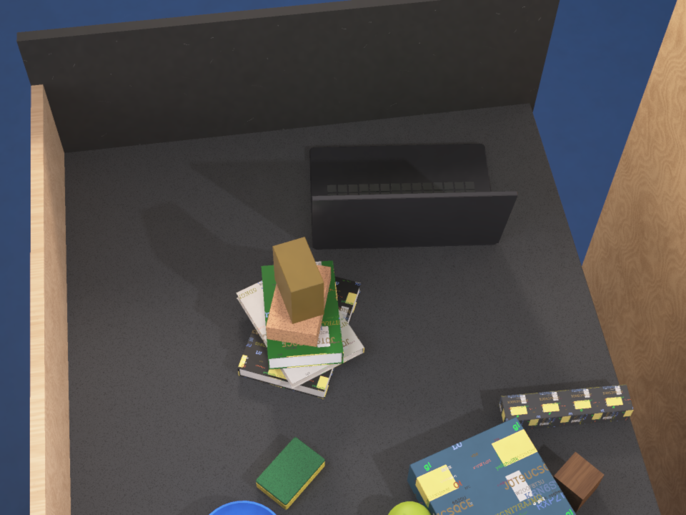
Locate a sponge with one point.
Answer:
(290, 473)

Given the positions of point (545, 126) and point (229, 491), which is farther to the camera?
point (545, 126)

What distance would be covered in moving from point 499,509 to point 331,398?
326 mm

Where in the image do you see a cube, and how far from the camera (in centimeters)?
(577, 481), 164.4 centimeters

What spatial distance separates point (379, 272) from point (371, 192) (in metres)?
0.16

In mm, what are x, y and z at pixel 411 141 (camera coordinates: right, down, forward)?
(126, -215, 2061)

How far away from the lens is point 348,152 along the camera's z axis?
202.8 cm

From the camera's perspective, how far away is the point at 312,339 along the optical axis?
1712 mm

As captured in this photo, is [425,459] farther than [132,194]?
No

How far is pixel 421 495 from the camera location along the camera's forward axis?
64.66 inches

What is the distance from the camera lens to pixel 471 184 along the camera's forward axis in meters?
1.99

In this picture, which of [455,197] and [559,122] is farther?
[559,122]

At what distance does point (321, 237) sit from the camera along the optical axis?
1876 millimetres

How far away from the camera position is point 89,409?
175.3cm

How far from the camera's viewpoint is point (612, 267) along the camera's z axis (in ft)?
8.14

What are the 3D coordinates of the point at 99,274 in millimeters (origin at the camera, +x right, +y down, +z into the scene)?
(-414, 29, 1891)

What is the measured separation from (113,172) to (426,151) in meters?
0.57

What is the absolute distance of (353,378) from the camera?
5.873 ft

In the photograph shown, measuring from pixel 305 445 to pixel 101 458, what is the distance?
314 millimetres
